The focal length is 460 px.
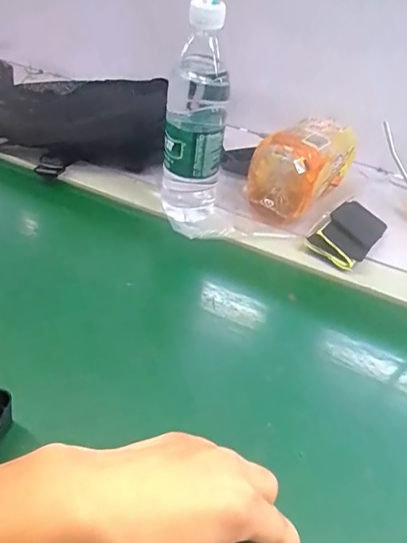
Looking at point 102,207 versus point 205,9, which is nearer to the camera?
point 205,9

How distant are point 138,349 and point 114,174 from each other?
23.4 cm

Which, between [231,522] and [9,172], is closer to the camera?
[231,522]

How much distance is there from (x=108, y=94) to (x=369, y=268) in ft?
1.684

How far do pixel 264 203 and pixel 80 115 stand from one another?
16.28 inches

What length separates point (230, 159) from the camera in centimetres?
63.1

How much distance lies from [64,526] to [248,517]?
0.089 metres

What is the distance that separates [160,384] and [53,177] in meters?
0.303

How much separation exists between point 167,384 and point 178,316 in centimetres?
9.5

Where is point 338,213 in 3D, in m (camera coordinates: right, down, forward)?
(0.159, -0.068, 0.541)

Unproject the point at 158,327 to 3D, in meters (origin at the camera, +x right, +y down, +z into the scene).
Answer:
(-0.058, 0.072, 0.589)

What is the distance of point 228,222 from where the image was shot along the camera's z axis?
21.66 inches

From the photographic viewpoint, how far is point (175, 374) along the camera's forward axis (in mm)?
607

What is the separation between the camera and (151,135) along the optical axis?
0.629 metres

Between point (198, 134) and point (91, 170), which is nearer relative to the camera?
point (198, 134)

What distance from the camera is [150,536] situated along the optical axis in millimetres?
215

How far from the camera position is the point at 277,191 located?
53.9 cm

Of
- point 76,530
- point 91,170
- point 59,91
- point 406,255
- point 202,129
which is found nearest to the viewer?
point 76,530

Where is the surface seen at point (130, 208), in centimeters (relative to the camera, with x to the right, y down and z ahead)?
(-8.8, -7.5, 54.8)

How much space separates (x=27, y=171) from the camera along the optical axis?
59.5 centimetres

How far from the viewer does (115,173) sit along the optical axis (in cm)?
60.7

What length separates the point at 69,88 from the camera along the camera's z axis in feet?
2.337

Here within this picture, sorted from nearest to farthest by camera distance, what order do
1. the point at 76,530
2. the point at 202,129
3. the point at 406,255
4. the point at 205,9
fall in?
the point at 76,530 → the point at 205,9 → the point at 202,129 → the point at 406,255
